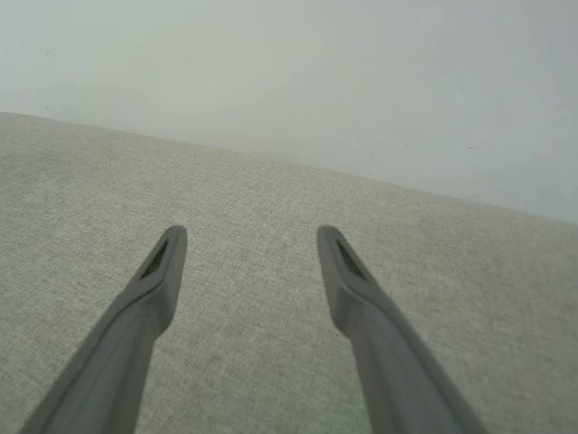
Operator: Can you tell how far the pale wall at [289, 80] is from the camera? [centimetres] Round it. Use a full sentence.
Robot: The depth of the pale wall at [289, 80] is 42cm.
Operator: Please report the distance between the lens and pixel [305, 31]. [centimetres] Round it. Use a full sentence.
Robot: Measured from the camera, pixel [305, 31] is 39cm away.
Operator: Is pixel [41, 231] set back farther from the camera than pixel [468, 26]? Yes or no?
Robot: no
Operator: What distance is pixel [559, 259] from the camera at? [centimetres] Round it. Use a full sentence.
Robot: Relative to the camera, pixel [559, 259] sits at a depth of 20cm.
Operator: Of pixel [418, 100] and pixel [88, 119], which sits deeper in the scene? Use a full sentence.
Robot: For pixel [418, 100] versus pixel [88, 119], the deeper object is pixel [88, 119].
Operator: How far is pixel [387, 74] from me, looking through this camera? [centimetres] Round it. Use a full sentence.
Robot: Seen from the camera, pixel [387, 74] lies at a depth of 39cm.
